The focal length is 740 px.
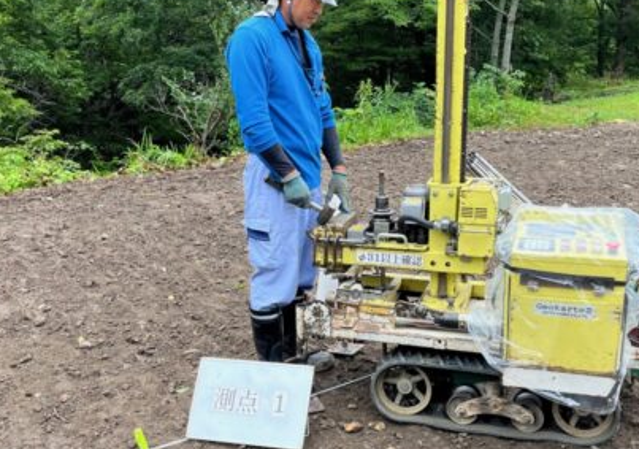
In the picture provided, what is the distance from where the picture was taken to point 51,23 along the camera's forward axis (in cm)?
1725

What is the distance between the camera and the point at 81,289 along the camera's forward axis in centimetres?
493

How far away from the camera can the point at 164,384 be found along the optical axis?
3.87 m

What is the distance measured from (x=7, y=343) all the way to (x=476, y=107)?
7614 mm

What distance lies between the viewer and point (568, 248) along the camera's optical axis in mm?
2817

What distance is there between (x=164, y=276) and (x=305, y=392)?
216cm

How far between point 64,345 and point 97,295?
2.03ft

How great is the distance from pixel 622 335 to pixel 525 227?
0.57 m

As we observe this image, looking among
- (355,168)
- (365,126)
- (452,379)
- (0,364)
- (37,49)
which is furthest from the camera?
(37,49)

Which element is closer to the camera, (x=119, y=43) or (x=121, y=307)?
(x=121, y=307)

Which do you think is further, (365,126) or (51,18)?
(51,18)

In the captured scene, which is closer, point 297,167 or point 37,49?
point 297,167

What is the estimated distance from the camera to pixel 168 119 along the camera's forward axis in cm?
1905

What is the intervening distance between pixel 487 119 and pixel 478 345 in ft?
24.8

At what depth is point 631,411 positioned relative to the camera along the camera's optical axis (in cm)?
339

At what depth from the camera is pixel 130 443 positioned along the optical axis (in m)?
3.37

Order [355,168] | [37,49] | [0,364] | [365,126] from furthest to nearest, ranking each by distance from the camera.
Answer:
[37,49] → [365,126] → [355,168] → [0,364]

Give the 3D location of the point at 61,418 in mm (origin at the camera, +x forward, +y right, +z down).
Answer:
(3600, -1223, 920)

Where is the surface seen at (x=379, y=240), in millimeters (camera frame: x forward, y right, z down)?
(3416, 281, 74)

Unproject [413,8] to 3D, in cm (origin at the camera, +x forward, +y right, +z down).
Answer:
(1468, 187, -428)

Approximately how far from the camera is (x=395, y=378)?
11.1 feet

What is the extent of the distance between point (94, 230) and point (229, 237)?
106 centimetres

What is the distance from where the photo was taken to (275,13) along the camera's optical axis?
334 cm
